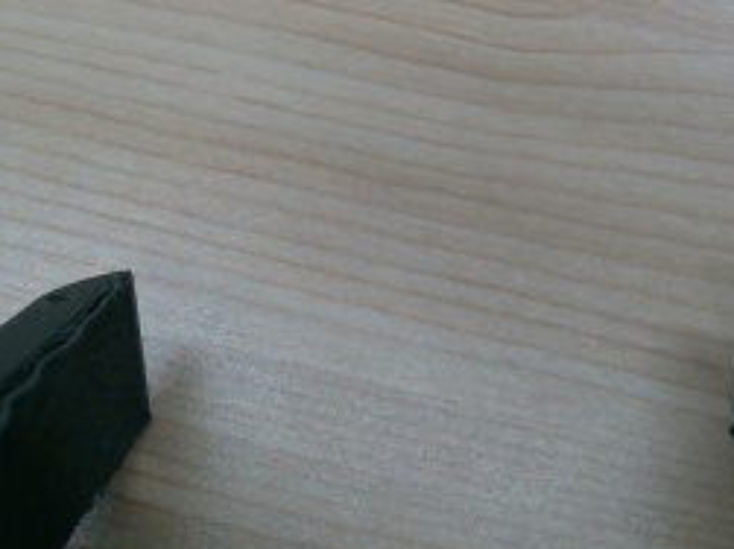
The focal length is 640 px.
(1) How far off is the surface at (290, 89) from whoever took this picture?
Solution: Looks like 125mm.
(2) Relative to the camera, is the surface at (77, 477) nearer than the surface at (282, 267)?
Solution: Yes
(3) Quick check: how far is the surface at (39, 445) from the surface at (77, 477)?
Solution: Best guess: 9mm.
(4) Does the surface at (92, 535) lie beyond 200mm of the camera?
Solution: No
(5) depth of the surface at (100, 424)
Solution: Approximately 75mm.
(6) how far away is the surface at (39, 445) from the camera in this shot
Solution: I'd estimate 65mm.
(7) Need depth of the surface at (77, 471) from the camera.
Solution: That's 71mm.
